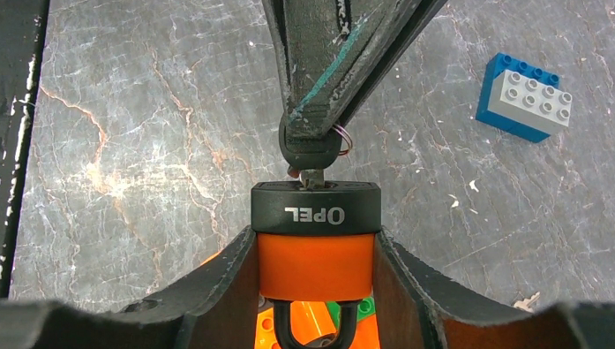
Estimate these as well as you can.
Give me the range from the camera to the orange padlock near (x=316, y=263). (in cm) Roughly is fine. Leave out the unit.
13

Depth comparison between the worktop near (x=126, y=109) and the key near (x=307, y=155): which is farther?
worktop

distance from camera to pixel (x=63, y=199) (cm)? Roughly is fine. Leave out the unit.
28

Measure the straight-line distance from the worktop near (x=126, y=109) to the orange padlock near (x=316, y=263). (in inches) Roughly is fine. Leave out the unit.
9

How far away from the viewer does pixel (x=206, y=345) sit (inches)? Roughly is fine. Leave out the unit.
3

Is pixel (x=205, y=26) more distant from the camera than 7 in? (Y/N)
Y

